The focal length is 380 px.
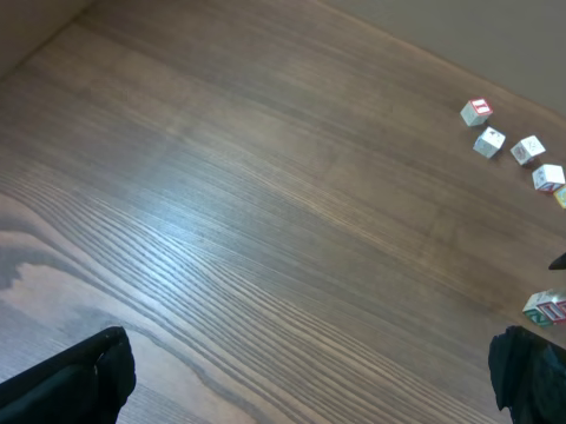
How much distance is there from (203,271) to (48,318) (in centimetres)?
17.3

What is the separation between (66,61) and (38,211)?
246 millimetres

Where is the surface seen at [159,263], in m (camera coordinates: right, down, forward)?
(-0.148, 0.062, 0.480)

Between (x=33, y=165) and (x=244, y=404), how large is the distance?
15.97 inches

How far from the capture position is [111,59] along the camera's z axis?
1.994 ft

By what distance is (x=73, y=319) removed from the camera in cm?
45.0

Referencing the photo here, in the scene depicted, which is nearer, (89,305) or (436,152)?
(89,305)

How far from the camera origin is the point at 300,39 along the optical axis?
65.0 centimetres

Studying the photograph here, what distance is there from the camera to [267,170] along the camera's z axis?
541 mm

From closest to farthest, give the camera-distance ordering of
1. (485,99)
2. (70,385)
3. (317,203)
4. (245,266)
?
(70,385)
(245,266)
(317,203)
(485,99)

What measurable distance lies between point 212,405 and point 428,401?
24.4 centimetres

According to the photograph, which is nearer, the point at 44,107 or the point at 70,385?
the point at 70,385

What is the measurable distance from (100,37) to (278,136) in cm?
32.9

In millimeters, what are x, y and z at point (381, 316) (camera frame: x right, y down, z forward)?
(122, 129, 465)

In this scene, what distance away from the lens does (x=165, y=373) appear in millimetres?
431

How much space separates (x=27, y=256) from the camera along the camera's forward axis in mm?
477

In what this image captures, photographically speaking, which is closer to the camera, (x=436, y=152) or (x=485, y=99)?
(x=436, y=152)

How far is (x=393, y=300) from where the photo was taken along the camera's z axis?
473 mm

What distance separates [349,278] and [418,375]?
139 millimetres

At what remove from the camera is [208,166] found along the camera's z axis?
0.538 meters

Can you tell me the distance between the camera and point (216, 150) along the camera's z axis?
0.549 m

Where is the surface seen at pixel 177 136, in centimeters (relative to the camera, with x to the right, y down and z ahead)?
(-14.7, -10.7, 55.6)

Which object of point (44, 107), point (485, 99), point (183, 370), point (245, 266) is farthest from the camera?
point (485, 99)
